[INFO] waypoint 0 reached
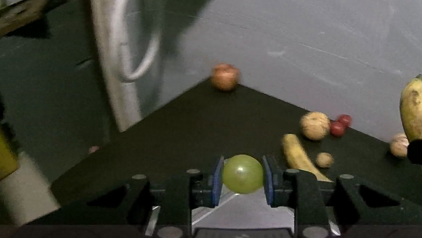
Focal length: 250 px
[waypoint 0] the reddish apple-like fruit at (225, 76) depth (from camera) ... 54.8 centimetres
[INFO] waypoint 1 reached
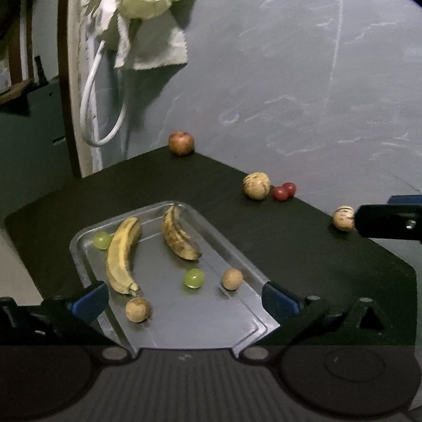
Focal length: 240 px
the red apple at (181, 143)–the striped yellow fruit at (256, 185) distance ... 22.6 centimetres
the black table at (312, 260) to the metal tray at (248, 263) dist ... 12.6 centimetres
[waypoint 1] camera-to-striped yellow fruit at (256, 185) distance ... 43.0 centimetres
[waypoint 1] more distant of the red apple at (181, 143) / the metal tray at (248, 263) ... the red apple
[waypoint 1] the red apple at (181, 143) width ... 6.4 centimetres
